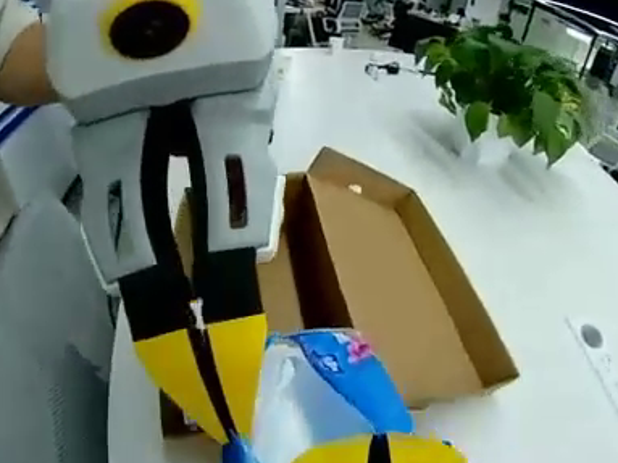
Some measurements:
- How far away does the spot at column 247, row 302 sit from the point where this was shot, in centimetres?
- 11.6 centimetres
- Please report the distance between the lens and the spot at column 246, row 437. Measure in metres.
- 0.112 metres
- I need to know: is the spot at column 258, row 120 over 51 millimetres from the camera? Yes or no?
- Yes
